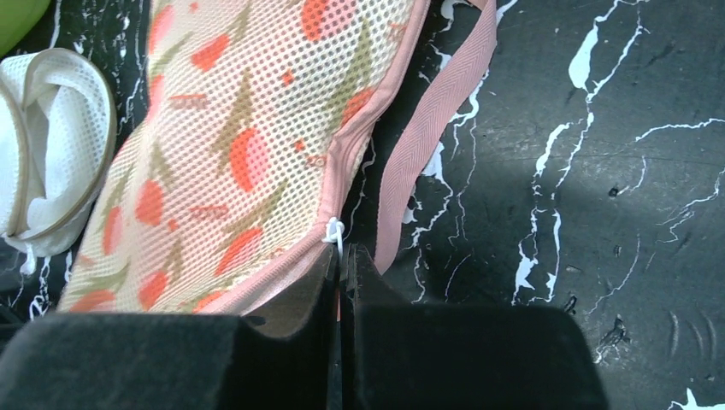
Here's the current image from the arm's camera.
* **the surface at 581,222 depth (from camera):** 16.8 cm
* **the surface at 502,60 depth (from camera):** 17.7 cm
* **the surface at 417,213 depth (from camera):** 20.0 cm
